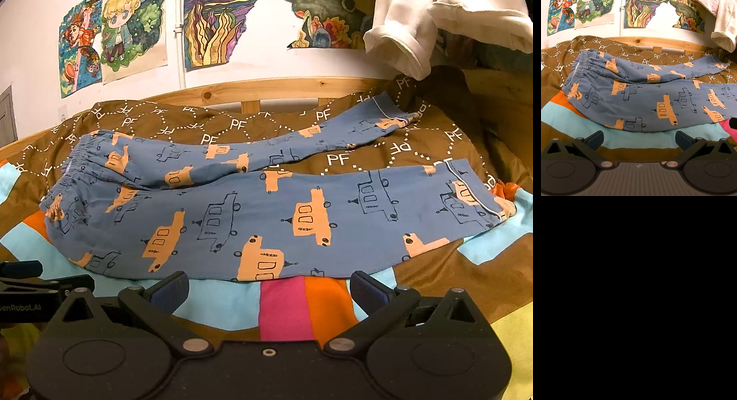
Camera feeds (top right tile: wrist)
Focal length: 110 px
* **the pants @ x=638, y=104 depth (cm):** 26.5
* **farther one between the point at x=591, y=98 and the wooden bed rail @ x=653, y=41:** wooden bed rail @ x=653, y=41
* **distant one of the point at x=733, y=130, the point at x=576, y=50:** point at x=576, y=50
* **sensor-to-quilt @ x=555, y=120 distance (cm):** 17.8
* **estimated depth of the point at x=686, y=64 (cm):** 49.3
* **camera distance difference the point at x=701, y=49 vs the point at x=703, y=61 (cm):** 8.1
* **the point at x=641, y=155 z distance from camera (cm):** 16.1
